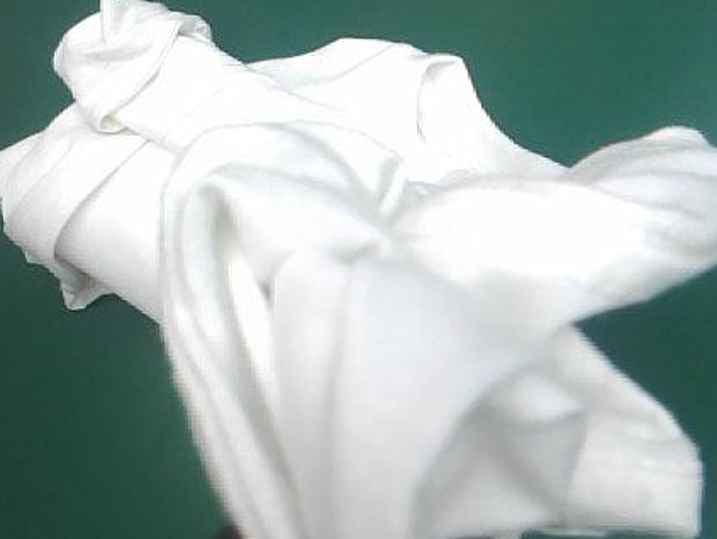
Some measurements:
Operator: Compute the depth of pixel <48, 370> in camera coordinates. (Unit: millimetres) Tell me briefly.
Robot: 365 mm from the camera.
Operator: i need the depth for pixel <122, 429>
(Unit: millimetres) Tell me briefly.
Robot: Estimated at 338 mm.
Operator: What's the camera depth reading for pixel <4, 383> (millimetres)? Tell me briefly.
Robot: That's 376 mm.
